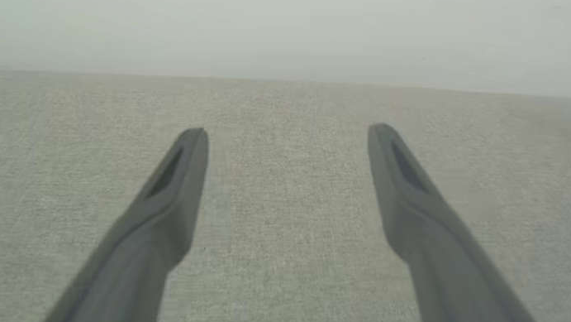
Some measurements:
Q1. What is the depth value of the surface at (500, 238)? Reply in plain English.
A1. Depth: 0.27 metres.

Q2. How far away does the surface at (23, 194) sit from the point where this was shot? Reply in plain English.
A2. That's 0.27 metres.

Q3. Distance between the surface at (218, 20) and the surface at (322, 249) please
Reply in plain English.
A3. ~0.43 metres

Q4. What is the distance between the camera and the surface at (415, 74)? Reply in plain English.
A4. Approximately 0.65 metres.

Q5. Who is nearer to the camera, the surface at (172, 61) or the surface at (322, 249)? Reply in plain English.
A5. It looks like the surface at (322, 249) is nearer.

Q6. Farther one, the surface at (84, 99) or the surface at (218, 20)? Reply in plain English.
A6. That's the surface at (218, 20).

